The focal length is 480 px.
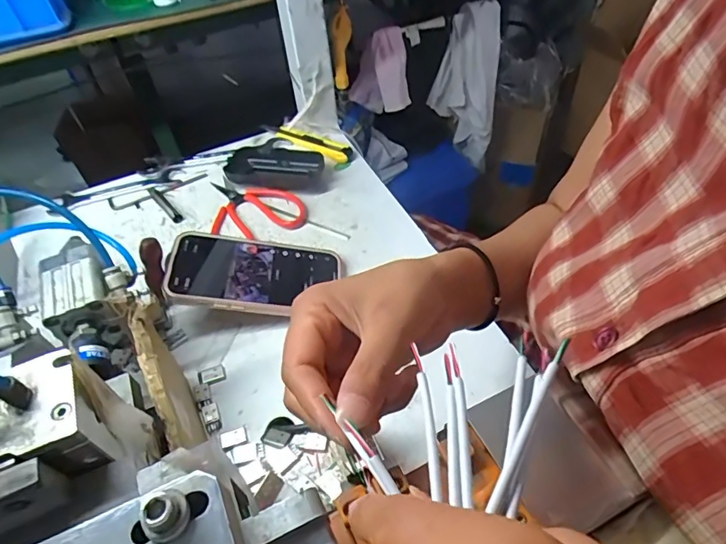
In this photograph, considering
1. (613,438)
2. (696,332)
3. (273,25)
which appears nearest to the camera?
(696,332)

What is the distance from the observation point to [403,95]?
3.025 feet

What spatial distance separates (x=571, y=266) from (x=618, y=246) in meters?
0.028

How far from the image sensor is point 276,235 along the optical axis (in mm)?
504

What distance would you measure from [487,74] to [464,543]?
98.2 centimetres

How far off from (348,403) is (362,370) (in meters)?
0.015

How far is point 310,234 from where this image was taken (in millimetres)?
500

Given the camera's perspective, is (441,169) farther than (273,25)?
Yes

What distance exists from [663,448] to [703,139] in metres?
0.125

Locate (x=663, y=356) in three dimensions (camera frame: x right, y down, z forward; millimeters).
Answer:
(118, 33, 189)

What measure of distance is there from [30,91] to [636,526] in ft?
2.546

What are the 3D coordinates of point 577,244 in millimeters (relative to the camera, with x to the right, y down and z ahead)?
(116, -15, 262)

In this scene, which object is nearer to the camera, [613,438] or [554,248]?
[613,438]

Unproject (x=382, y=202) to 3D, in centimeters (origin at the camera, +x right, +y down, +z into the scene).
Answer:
(2.2, -7.7, 53.1)

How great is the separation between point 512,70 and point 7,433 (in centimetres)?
123.9

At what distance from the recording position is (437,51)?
0.941m

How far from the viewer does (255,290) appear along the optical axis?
417 millimetres

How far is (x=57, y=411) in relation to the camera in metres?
0.186

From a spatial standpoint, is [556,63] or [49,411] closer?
[49,411]

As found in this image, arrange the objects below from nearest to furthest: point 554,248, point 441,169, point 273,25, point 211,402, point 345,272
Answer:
point 554,248
point 211,402
point 345,272
point 273,25
point 441,169

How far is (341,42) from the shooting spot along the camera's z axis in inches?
32.04

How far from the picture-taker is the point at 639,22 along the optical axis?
3.344 feet

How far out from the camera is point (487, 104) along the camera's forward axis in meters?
0.988
